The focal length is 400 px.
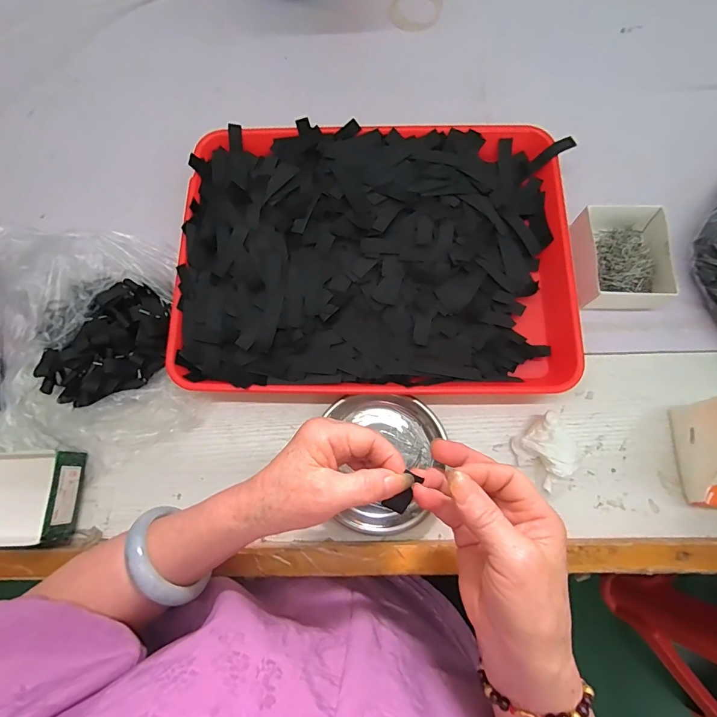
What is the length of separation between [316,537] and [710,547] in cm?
33.7

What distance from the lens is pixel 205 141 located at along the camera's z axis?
0.449m

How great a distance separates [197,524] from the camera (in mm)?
275

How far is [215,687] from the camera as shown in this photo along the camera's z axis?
20.5 centimetres

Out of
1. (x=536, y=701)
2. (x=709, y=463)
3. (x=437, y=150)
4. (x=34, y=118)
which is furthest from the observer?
(x=34, y=118)

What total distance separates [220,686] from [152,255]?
371mm

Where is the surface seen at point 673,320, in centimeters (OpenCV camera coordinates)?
(33.2, -4.0, 42.3)

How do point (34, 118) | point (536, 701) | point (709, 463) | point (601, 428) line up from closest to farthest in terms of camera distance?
point (536, 701) < point (709, 463) < point (601, 428) < point (34, 118)

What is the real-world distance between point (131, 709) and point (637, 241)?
1.775 feet

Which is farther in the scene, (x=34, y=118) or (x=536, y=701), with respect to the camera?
(x=34, y=118)

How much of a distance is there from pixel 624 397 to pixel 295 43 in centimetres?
57.9

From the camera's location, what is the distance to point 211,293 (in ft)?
1.366

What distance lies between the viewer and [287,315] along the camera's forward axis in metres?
0.407

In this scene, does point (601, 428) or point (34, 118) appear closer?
point (601, 428)

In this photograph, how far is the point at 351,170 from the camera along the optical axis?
441mm

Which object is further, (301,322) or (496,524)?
(301,322)

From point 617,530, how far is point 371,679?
0.263 m

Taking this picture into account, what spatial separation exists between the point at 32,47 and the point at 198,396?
21.04 inches

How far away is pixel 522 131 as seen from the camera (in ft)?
1.451

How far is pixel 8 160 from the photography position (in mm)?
502

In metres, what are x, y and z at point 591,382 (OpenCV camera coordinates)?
(0.238, 0.025, 0.410)

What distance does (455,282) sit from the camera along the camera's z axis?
0.408 m

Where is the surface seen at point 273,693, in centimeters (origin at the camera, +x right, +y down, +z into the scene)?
(-4.5, 17.8, 21.4)
